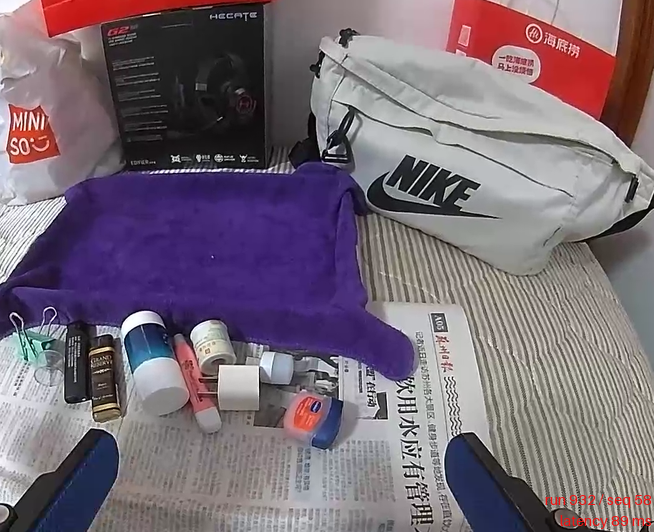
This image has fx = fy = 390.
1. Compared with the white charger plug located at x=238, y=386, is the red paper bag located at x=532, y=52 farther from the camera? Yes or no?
yes
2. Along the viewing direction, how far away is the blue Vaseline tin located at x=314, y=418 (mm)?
approximately 233mm
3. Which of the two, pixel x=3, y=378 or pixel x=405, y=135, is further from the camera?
pixel x=405, y=135
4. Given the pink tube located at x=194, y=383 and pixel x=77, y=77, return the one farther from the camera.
pixel x=77, y=77
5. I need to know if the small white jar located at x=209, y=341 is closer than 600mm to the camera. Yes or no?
yes
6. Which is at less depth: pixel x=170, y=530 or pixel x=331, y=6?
pixel x=170, y=530
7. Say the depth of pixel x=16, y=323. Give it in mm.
approximately 272mm
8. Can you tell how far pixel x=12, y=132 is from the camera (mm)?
approximately 360mm
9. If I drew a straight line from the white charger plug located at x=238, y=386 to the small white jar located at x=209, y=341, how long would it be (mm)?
approximately 43mm
